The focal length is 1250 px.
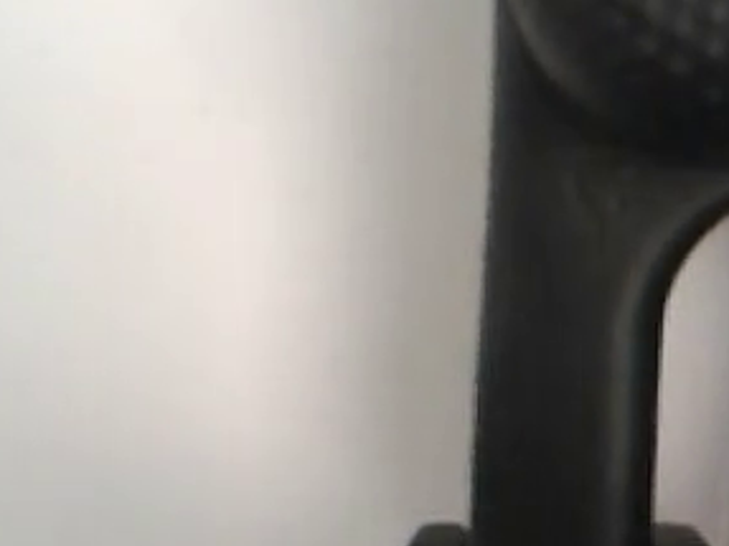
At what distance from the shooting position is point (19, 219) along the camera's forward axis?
132 millimetres

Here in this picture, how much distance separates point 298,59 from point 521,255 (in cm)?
3.9

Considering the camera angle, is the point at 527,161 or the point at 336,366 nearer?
the point at 527,161

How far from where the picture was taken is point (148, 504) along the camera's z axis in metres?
0.13

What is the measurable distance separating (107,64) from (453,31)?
0.03 m

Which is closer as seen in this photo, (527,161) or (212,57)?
(527,161)

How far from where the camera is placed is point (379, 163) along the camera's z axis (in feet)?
0.40

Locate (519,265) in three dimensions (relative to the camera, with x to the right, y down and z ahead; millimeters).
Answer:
(12, -1, 94)

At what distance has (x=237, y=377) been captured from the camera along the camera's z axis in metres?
0.13

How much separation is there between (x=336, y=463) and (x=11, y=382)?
35 millimetres

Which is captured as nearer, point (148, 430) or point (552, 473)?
point (552, 473)

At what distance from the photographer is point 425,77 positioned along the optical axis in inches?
4.72

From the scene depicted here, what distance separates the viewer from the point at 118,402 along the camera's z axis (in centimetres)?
13.2

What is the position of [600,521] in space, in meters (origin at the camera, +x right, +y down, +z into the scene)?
(0.018, 0.019, 0.093)

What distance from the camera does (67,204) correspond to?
13.0 centimetres

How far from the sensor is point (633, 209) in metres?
0.09

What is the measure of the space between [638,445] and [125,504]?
61 millimetres

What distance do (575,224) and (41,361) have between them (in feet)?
0.21

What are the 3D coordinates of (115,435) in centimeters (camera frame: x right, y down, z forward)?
(-2.5, 1.7, 13.3)

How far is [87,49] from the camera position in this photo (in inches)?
5.00
